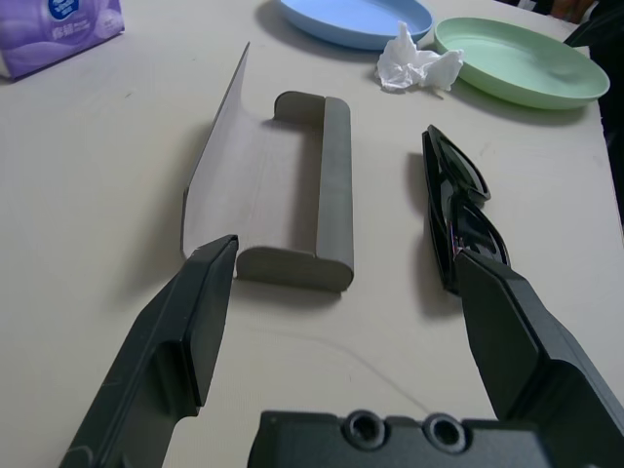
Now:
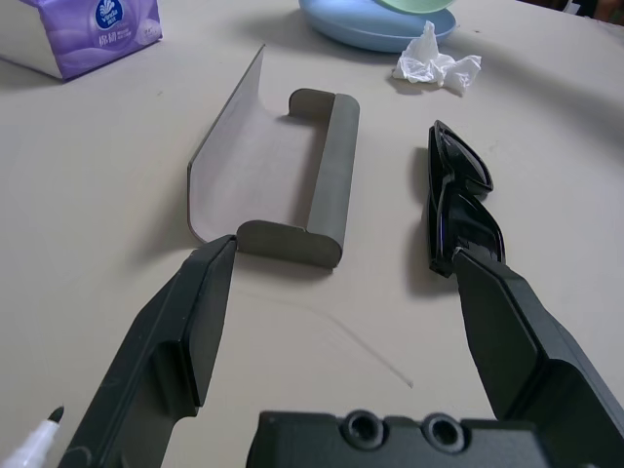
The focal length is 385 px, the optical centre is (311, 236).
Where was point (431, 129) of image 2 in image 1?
[424, 134]
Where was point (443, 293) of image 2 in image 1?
[454, 314]
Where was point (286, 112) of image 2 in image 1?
[271, 116]
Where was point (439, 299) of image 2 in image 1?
[451, 320]
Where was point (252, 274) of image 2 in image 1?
[253, 303]
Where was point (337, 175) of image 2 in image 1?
[340, 189]
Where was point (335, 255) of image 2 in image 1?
[346, 280]
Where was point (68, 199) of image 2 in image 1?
[32, 224]
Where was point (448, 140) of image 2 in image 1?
[445, 147]
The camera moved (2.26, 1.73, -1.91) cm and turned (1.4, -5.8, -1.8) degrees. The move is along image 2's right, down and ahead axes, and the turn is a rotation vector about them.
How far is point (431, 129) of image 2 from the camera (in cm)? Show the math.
In image 1: (424, 134)
Lens distortion: small
With the camera's turn undone = (424, 134) rotated by (-1.4, 5.8, 1.8) degrees = (470, 145)
Disparity in x = 470 − 431 = 39 px
Pixels from centre = 470 − 311 = 159 px
Depth = (focal length × move right − pixels from centre × move ahead) ÷ disparity = (385 × 2.26 − 159 × (-1.91)) ÷ 39 = (870.1 − (-303.69)) ÷ 39 = 1173.79 ÷ 39 = 30.1 cm
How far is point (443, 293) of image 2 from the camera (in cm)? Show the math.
In image 1: (454, 314)
Lens distortion: small
With the camera's turn undone = (454, 314) rotated by (-1.4, 5.8, 1.8) degrees = (498, 333)
Disparity in x = 498 − 443 = 55 px
Pixels from centre = 498 − 311 = 187 px
Depth = (focal length × move right − pixels from centre × move ahead) ÷ disparity = (385 × 2.26 − 187 × (-1.91)) ÷ 55 = (870.1 − (-357.17)) ÷ 55 = 1227.27 ÷ 55 = 22.3 cm
